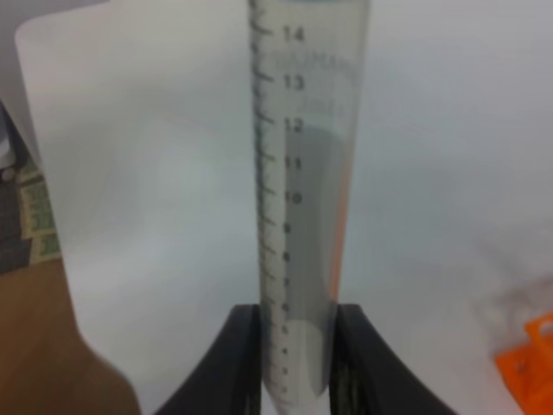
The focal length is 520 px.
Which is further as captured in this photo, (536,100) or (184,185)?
(536,100)

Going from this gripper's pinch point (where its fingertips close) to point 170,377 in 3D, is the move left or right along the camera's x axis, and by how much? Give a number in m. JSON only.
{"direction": "left", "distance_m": 0.070}

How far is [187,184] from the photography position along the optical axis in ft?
1.385

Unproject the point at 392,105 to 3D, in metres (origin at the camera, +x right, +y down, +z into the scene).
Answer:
(0.106, -0.095, 0.487)

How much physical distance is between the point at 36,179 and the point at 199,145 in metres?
0.947

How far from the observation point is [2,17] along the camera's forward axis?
54.1 centimetres

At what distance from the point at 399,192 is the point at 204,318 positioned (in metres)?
0.186

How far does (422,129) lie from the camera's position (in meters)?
0.470

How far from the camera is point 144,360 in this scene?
33.5 cm

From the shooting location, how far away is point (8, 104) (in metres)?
0.753

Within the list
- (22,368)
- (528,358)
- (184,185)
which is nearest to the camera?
(528,358)

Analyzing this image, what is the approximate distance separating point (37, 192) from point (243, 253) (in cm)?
99.8

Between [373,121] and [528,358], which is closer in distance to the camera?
[528,358]

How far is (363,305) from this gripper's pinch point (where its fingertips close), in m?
0.253

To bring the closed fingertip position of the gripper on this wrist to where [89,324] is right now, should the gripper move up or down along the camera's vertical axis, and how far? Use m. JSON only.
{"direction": "down", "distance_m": 0.047}

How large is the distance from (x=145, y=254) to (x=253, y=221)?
8.3 centimetres

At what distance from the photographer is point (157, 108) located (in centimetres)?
47.3

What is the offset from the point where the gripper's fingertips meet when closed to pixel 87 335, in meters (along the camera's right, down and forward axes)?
(-0.125, 0.053, 0.222)

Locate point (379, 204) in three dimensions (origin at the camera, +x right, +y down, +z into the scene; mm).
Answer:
(80, -3, 417)

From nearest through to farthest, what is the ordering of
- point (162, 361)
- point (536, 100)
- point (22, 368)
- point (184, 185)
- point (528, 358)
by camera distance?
point (528, 358) < point (162, 361) < point (184, 185) < point (536, 100) < point (22, 368)

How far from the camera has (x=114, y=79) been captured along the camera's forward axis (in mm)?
495

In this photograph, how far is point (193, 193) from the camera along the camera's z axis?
418 millimetres

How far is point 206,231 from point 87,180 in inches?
4.25

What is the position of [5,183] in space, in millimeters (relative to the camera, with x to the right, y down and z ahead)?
(-638, -57, 1243)

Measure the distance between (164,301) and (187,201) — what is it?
0.086 meters

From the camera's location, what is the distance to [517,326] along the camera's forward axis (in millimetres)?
358

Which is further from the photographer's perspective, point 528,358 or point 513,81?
point 513,81
